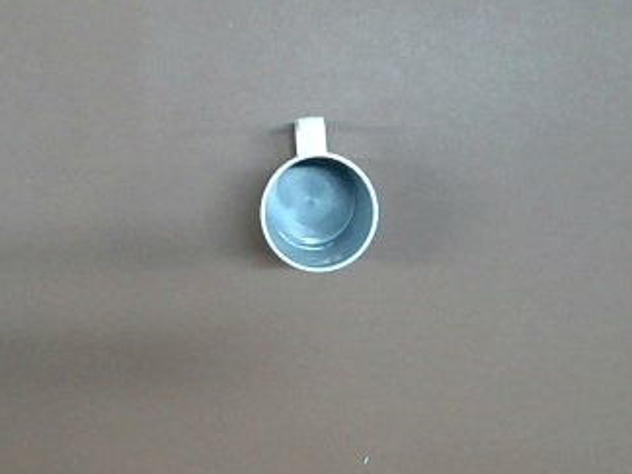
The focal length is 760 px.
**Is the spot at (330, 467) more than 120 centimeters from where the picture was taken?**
no

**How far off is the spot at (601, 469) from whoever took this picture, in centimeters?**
66.7 centimeters or so.

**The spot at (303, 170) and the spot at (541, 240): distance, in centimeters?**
About 20.4 centimeters, straight-line.

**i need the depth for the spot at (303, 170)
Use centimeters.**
That's 60.8 centimeters.

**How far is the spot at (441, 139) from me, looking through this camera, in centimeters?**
It's about 62.0 centimeters away.

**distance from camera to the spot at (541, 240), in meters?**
0.636 meters.

